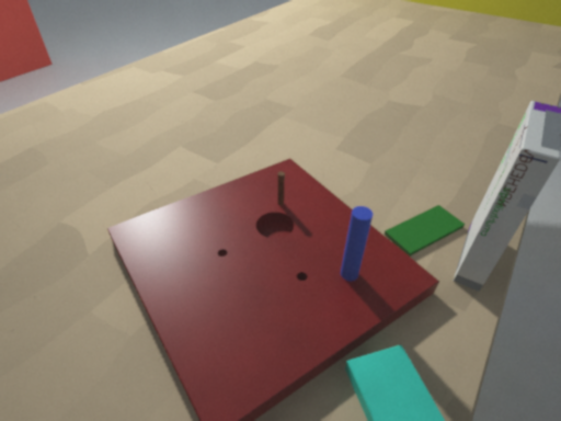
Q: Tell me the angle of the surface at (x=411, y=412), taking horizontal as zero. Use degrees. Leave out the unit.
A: 0
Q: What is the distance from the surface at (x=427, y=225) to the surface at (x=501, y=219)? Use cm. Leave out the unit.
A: 9.4
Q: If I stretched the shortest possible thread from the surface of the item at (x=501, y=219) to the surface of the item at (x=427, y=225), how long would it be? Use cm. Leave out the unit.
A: 0.5
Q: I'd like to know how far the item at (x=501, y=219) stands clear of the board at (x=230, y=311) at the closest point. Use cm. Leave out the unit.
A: 2.2
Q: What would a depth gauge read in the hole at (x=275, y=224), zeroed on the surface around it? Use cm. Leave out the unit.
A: 1.2
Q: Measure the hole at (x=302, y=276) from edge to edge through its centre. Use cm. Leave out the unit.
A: 0.8
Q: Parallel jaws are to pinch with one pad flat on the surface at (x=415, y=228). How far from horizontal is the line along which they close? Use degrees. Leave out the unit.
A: 90
